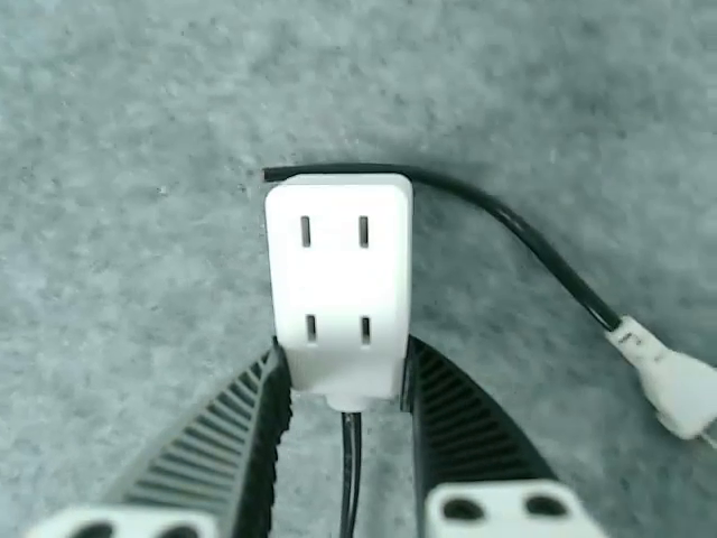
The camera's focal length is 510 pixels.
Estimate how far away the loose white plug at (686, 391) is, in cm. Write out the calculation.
Physical size ≈ 3.0 cm
Endpoints: (646, 328), (709, 428)
Apparent size = √((709 − 646)² + (428 − 328)²) = 118 px
Distance = focal length × physical size ÷ apparent size = 510 × 3.0 ÷ 118 = 13.0 cm
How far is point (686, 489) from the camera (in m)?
0.154
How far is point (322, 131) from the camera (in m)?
0.142
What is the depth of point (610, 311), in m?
0.141
